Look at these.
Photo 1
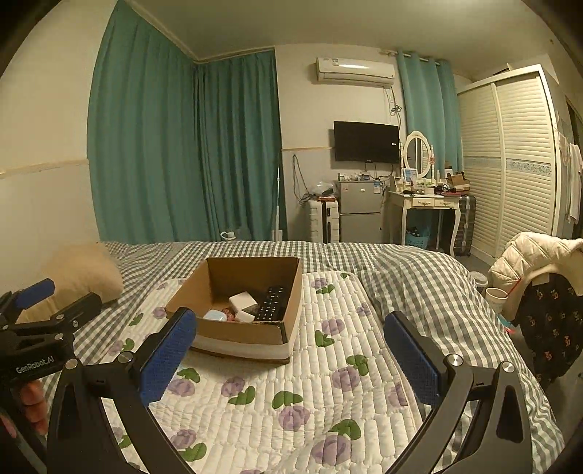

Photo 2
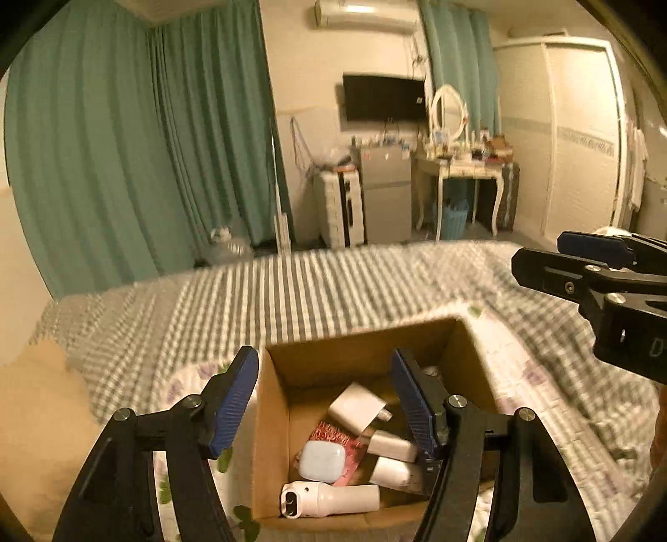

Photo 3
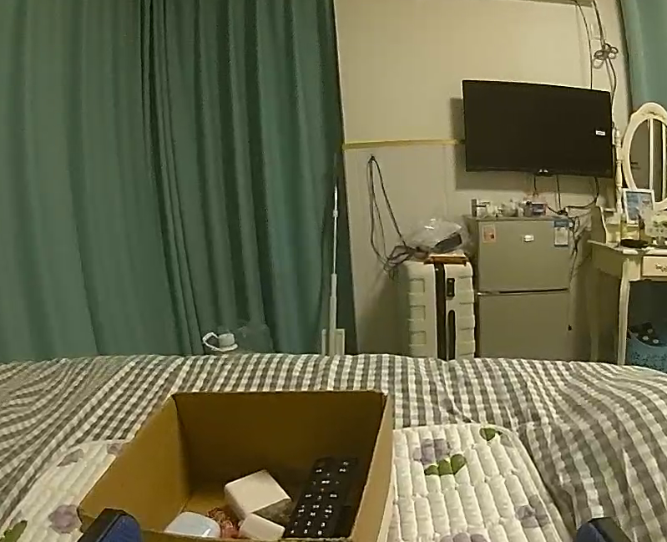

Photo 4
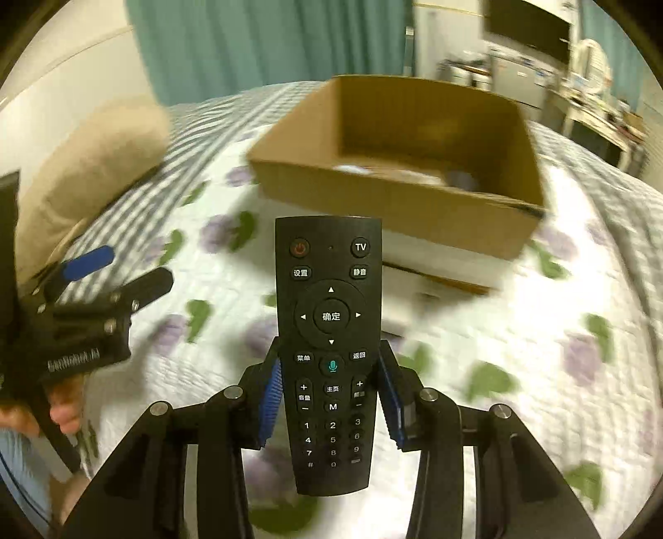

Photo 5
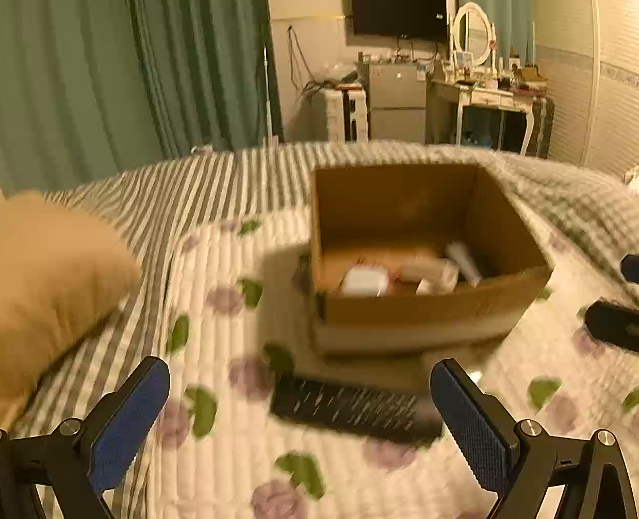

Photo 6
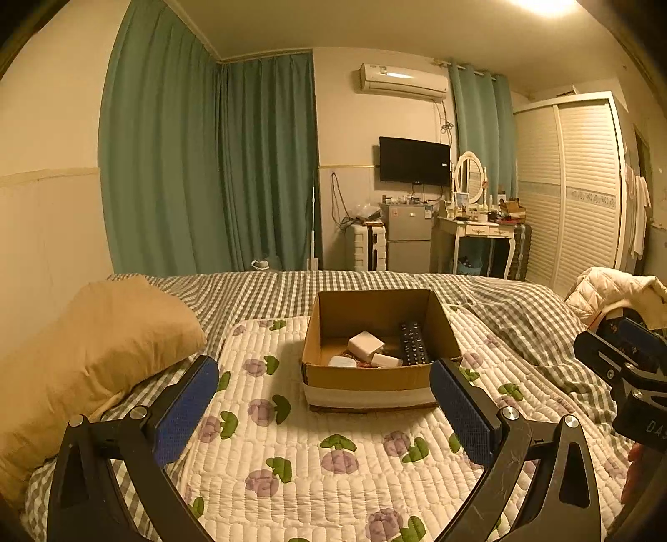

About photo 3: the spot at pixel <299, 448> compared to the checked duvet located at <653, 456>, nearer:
checked duvet located at <653, 456>
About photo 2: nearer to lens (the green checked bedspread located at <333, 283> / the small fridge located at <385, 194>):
green checked bedspread
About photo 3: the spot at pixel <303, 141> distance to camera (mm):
2462
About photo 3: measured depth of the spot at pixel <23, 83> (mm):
1407
